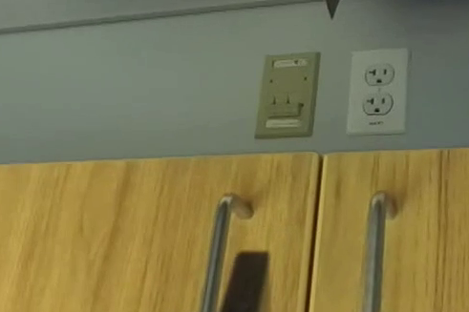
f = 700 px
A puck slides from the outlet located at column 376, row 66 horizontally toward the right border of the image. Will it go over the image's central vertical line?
No
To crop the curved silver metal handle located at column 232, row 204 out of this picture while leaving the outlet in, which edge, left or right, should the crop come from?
Left
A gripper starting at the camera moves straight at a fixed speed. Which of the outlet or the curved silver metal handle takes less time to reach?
The curved silver metal handle
